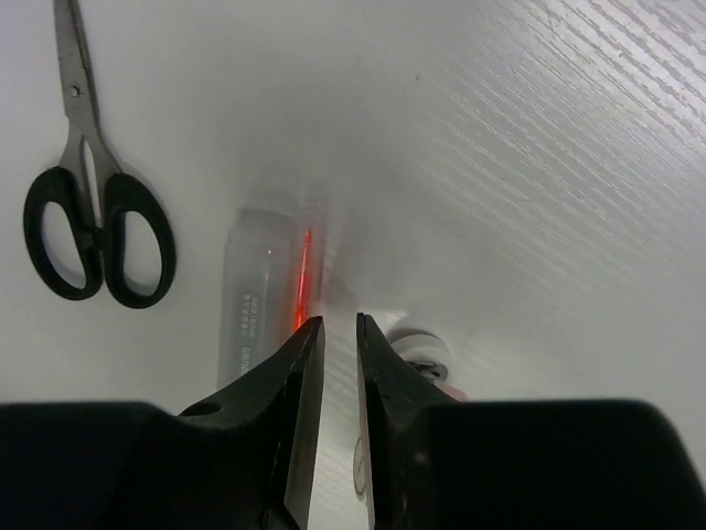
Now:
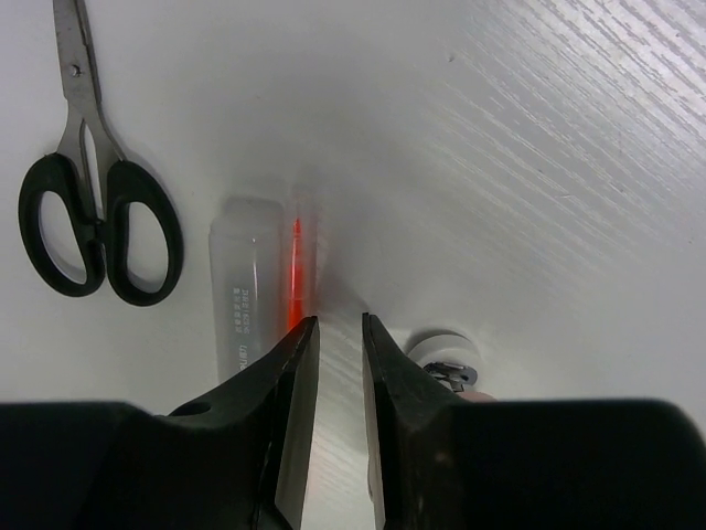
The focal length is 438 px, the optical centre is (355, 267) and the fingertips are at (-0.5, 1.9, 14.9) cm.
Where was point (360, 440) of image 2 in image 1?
[348, 438]
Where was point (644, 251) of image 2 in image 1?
[602, 253]
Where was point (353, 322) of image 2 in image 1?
[345, 322]
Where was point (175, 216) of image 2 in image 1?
[168, 225]
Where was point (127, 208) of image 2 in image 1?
[123, 217]
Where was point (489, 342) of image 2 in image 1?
[463, 342]
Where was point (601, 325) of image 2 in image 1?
[566, 324]
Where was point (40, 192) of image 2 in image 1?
[43, 203]
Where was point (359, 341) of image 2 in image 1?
[345, 341]
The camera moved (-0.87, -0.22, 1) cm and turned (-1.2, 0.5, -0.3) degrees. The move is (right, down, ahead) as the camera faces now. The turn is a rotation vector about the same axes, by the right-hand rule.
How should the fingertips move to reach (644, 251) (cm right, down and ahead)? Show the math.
Same point in image 1: (602, 253)
Lens distortion: small
Without the rotation = (602, 253) rotated by (1.2, -0.5, 0.3) degrees = (597, 245)
Parallax in x = 597 - 644 = -47 px
Pixels from centre = 597 - 355 = 242 px
Depth = (focal length * move right - pixels from centre * move ahead) / parallax = (438 * (-0.87) - 242 * 1) / (-47) = (-381.06 - 242) / (-47) = -623.06 / (-47) = 13.3 cm
Right of the camera = (x - centre x) * depth / focal length = (644 - 355) * 13.3 / 438 = 8.8 cm
Down from the camera = (y - centre y) * depth / focal length = (251 - 267) * 13.3 / 438 = -0.5 cm
Offset = (right, down, depth) - fingertips = (8.8, -0.5, 13.3) - (-0.5, 1.9, 14.9) = (9.3, -2.4, -1.6) cm
Would closing now pinch that exact spot? no
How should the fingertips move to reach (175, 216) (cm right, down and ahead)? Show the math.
Same point in image 1: (168, 225)
Lens distortion: small
Without the rotation = (168, 225) rotated by (1.2, -0.5, 0.3) degrees = (163, 215)
Parallax in x = 163 - 175 = -12 px
Pixels from centre = 163 - 355 = -192 px
Depth = (focal length * move right - pixels from centre * move ahead) / parallax = (438 * (-0.87) - (-192) * 1) / (-12) = (-381.06 - (-192)) / (-12) = -189.06 / (-12) = 15.8 cm
Right of the camera = (x - centre x) * depth / focal length = (175 - 355) * 15.8 / 438 = -6.5 cm
Down from the camera = (y - centre y) * depth / focal length = (216 - 267) * 15.8 / 438 = -1.8 cm
Offset = (right, down, depth) - fingertips = (-6.5, -1.8, 15.8) - (-0.5, 1.9, 14.9) = (-6.0, -3.7, 0.9) cm
Would closing now pinch that exact spot? no
